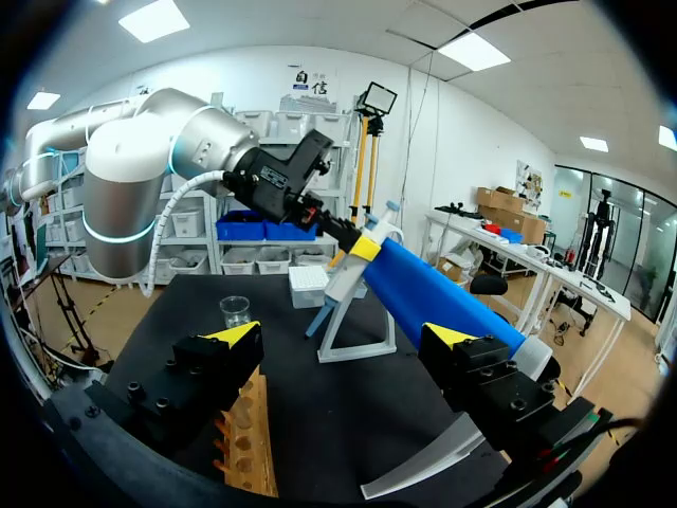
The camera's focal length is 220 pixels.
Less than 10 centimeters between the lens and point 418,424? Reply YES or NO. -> NO
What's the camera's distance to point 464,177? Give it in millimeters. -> 2715 millimeters
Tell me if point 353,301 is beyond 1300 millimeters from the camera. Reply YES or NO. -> NO
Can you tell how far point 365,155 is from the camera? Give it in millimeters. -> 2238 millimeters
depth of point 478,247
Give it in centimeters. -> 277.6 centimeters
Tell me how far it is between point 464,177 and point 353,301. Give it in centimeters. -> 293.2 centimeters
